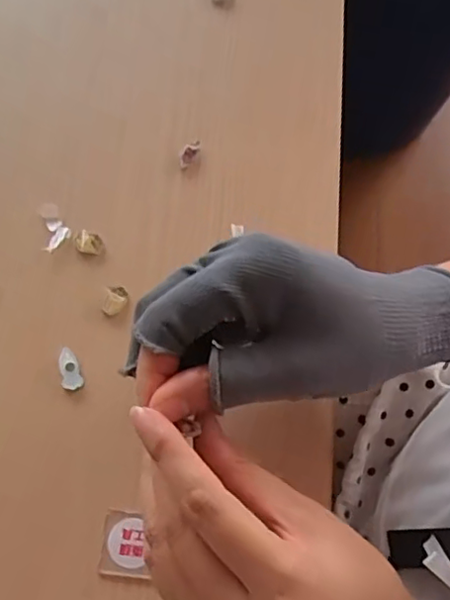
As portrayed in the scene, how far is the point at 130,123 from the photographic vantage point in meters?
0.373

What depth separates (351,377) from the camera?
246 mm

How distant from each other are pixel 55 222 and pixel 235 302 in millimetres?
154

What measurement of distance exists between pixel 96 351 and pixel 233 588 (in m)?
0.152

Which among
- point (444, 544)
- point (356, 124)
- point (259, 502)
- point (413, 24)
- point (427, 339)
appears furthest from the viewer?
point (356, 124)

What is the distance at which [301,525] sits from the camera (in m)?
0.227

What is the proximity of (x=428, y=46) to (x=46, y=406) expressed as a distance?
2.787ft

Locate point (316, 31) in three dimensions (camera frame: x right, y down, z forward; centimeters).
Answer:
(5.7, -16.6, 41.4)

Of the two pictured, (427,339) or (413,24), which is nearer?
(427,339)

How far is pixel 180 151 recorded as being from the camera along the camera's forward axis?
36.5 centimetres

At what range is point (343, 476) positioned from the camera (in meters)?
0.486

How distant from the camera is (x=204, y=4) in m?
0.412

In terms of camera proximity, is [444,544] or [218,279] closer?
[218,279]

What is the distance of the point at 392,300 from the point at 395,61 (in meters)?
0.807

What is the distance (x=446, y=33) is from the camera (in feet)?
3.048

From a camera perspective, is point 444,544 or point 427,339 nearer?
point 427,339

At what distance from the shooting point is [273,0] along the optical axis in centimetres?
42.4

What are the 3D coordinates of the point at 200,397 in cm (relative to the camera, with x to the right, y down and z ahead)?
(-1.0, 3.8, 23.4)

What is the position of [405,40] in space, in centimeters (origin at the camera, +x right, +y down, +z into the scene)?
(24.7, -35.5, 92.4)

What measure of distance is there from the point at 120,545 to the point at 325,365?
5.18 inches

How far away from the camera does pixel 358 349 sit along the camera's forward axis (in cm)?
24.5

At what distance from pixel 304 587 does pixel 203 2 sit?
0.357 metres

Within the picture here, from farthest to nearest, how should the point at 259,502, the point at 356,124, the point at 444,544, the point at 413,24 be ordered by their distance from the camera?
1. the point at 356,124
2. the point at 413,24
3. the point at 444,544
4. the point at 259,502
